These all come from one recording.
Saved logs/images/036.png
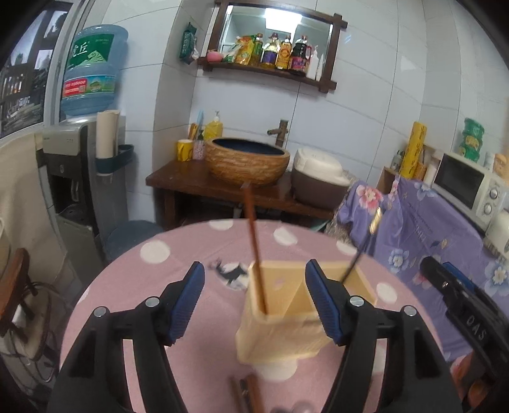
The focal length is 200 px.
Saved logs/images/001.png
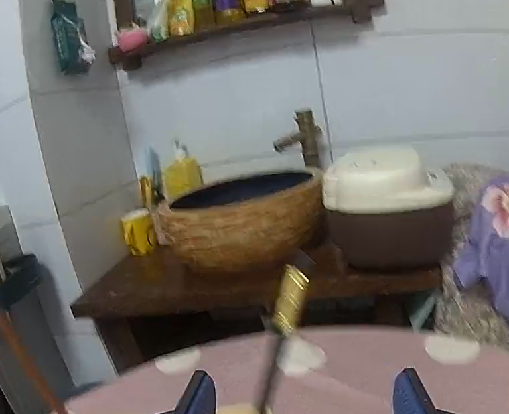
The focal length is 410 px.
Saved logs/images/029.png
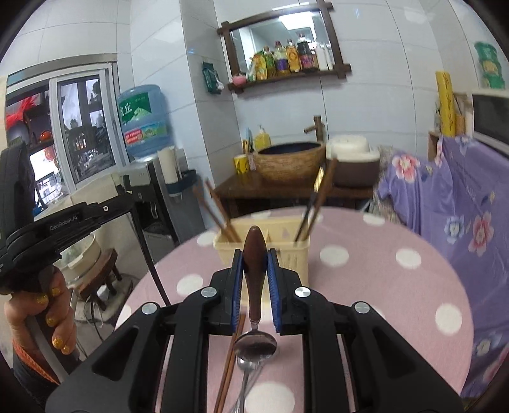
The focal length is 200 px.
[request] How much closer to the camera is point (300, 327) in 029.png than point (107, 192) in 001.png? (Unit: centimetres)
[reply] 102.2
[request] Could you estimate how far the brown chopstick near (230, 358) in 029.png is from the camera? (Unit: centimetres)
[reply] 23.8
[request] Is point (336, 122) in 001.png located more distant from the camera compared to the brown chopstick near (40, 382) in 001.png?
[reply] yes
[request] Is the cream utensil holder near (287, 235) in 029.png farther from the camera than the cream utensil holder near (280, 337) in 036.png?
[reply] yes
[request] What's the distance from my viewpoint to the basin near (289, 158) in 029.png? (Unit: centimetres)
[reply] 81.1
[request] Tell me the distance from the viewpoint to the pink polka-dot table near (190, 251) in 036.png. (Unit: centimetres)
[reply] 41.3
